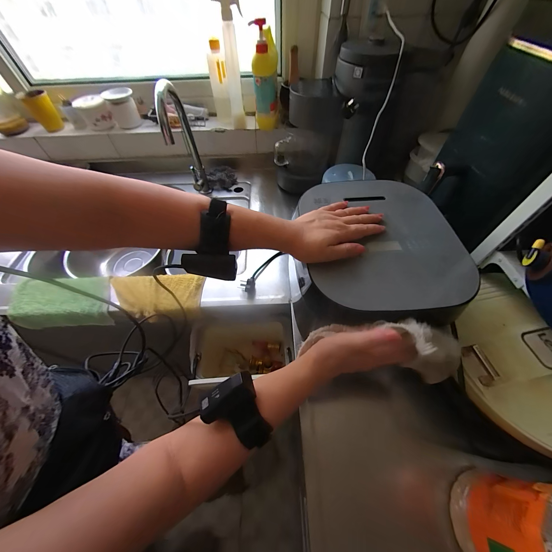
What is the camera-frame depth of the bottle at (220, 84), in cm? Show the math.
Edges: (212, 36), (224, 122)
Actual size across the view ≈ 27.1 cm
Size in the image = √((224 - 212)² + (122 - 36)²) = 87 px
Focal length ≈ 230 px
Distance = focal length · actual size / size in the image = 230 · 27.1 / 87 = 71.6 cm
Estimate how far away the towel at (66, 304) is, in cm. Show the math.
Edges: (8, 309), (108, 306)
Actual size across the view ≈ 25.1 cm
Size in the image = √((108 - 8)² + (309 - 306)²) = 100 px
Distance = focal length · actual size / size in the image = 230 · 25.1 / 100 = 57.7 cm
